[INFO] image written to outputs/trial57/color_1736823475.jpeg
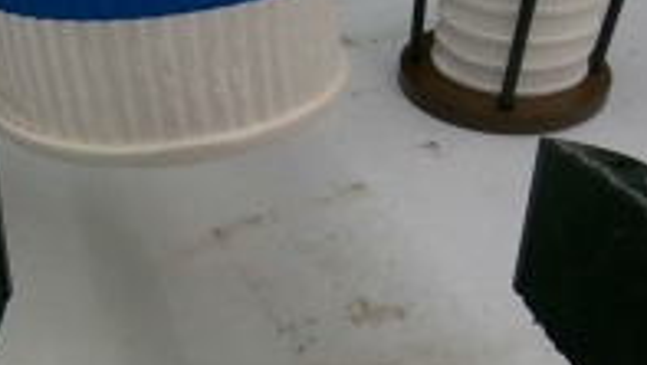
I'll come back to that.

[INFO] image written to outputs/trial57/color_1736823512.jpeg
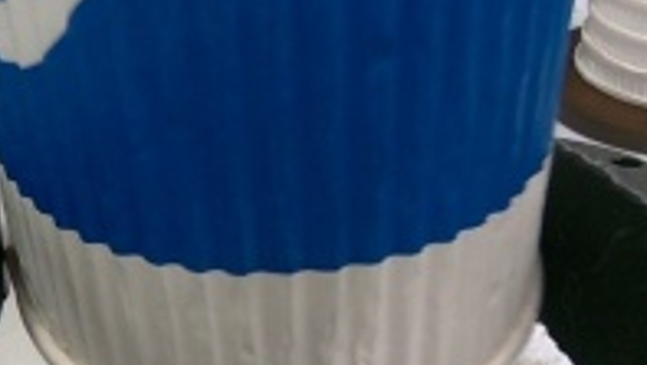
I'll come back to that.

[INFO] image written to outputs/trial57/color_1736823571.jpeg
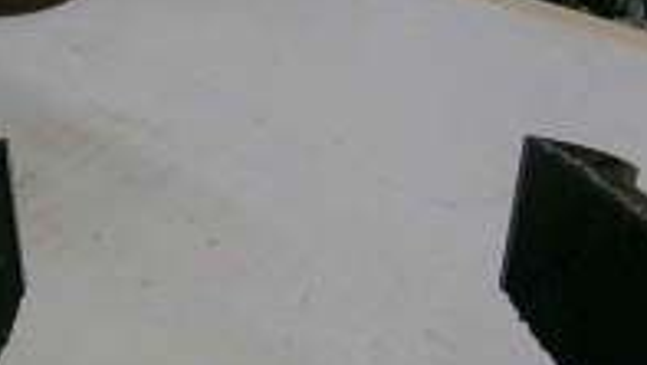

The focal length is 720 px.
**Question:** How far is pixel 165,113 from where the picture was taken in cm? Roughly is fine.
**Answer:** 33

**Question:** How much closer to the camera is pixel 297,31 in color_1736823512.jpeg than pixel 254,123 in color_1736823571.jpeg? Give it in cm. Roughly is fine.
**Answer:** 26

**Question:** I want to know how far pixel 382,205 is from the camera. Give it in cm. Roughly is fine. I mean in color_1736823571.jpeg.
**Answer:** 30

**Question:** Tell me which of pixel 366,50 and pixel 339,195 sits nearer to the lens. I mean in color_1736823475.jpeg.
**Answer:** pixel 339,195

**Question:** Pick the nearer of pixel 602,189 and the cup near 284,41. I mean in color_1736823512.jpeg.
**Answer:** cup near 284,41

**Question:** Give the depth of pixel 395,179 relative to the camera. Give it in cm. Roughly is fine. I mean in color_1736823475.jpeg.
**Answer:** 34

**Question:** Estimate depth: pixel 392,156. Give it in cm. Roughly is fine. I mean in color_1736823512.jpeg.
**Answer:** 8

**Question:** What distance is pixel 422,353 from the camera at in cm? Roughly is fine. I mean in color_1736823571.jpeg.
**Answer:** 24

